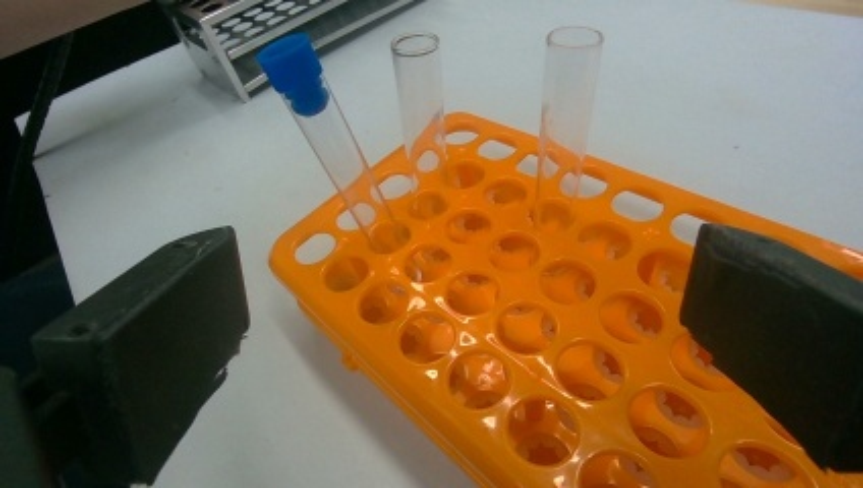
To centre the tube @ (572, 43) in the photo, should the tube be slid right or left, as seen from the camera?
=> left
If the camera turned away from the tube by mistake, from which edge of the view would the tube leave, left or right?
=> right
